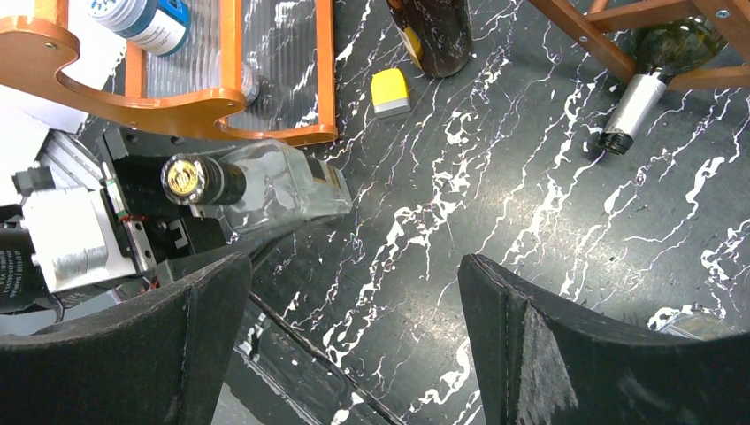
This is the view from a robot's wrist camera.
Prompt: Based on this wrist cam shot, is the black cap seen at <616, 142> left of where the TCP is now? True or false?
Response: false

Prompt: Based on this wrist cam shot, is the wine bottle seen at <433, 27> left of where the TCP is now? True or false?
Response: false

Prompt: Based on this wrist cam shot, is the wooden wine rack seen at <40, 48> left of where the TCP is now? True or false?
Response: true

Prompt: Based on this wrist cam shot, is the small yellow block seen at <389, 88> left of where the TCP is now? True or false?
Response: false

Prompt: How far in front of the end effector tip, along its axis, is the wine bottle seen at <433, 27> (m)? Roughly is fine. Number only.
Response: 0.29

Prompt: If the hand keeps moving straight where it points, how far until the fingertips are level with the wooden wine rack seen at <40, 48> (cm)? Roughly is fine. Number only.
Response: 17

